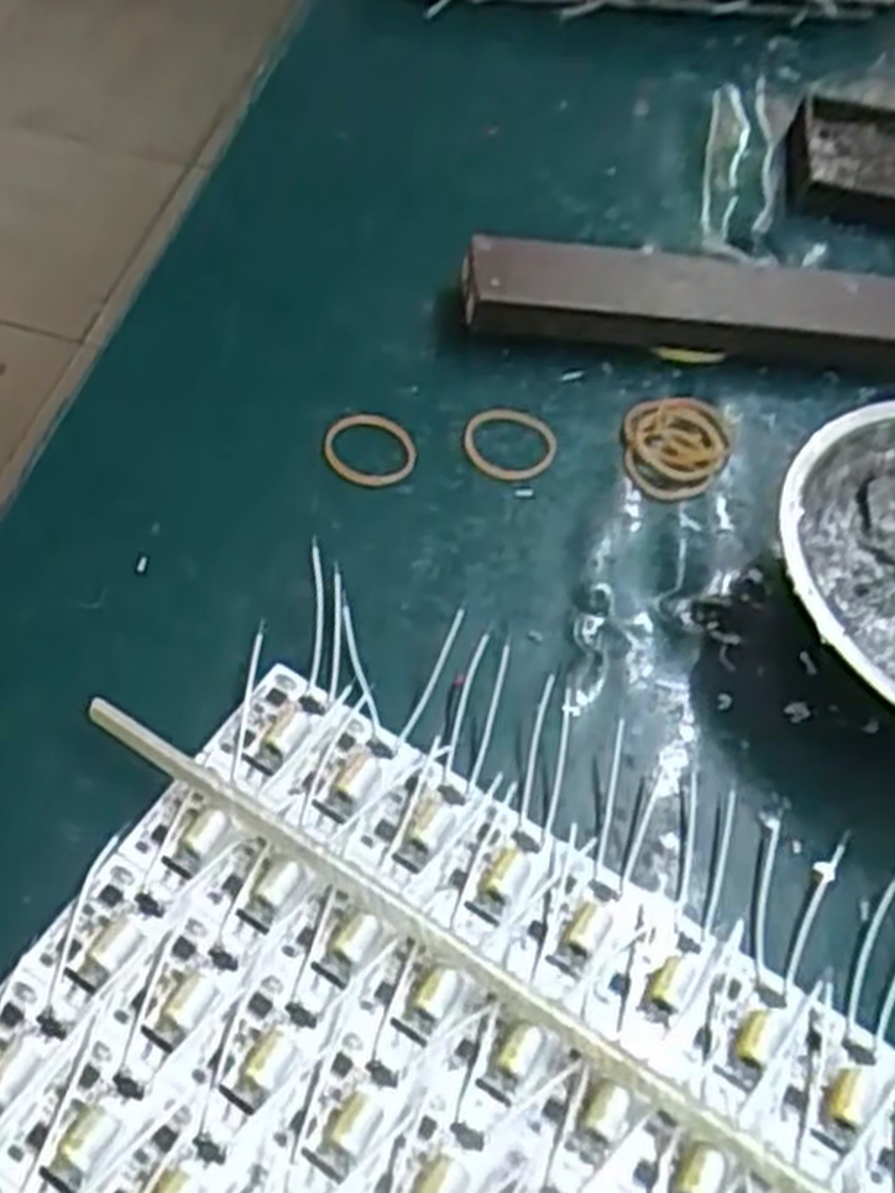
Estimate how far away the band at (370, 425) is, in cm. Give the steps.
Edges: (321, 450), (417, 450)
Physical size ~ 3.1 cm
Size in the image = 417 - 321 = 96 px
Focal length ~ 1150 px
Depth = focal length * physical size / size in the image = 1150 * 3.1 / 96 = 37.1 cm
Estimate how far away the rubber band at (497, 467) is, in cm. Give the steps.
Edges: (462, 445), (557, 445)
Physical size ~ 3.1 cm
Size in the image = 557 - 462 = 95 px
Depth = focal length * physical size / size in the image = 1150 * 3.1 / 95 = 37.5 cm
